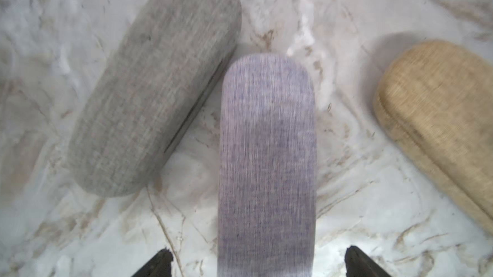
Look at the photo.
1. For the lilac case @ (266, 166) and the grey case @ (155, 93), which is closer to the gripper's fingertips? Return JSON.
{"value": "lilac case"}
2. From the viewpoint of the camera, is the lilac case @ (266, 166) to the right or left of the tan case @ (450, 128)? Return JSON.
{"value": "left"}
